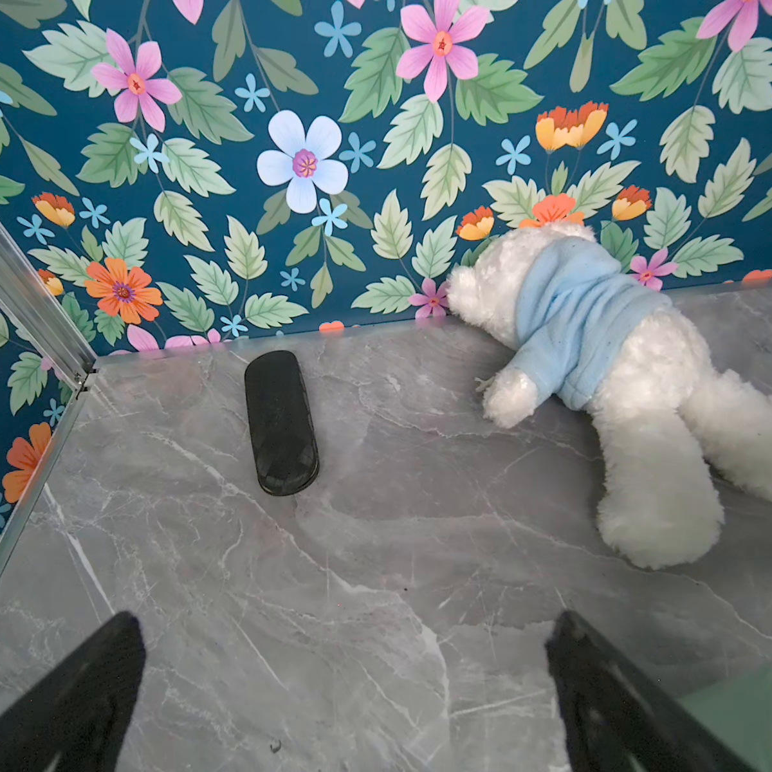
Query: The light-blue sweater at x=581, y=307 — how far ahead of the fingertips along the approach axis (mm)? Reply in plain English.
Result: 279 mm along the approach axis.
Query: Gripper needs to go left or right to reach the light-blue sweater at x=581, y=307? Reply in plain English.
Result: Should be right.
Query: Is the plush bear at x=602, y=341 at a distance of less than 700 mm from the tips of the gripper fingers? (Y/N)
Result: Y
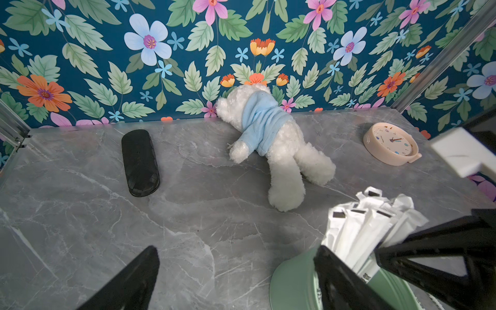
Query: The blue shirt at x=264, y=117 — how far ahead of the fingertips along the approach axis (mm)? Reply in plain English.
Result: 308 mm along the approach axis.
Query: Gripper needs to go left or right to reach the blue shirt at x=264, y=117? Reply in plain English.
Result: Should be right.
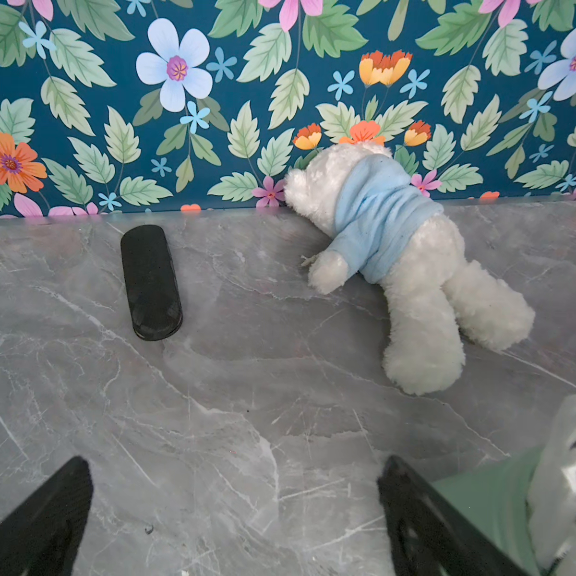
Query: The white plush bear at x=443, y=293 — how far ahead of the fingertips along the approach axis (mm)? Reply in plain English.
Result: 266 mm along the approach axis.
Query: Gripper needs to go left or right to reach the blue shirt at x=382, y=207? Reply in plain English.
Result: Should be right.
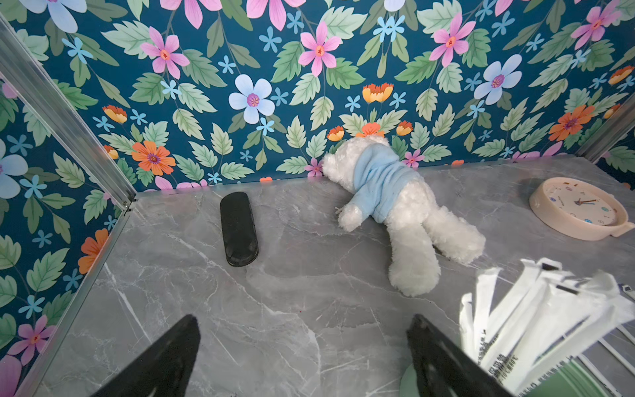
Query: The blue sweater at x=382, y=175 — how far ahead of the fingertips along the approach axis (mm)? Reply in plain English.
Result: 305 mm along the approach axis.
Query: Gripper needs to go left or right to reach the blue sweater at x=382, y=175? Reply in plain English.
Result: Should be right.
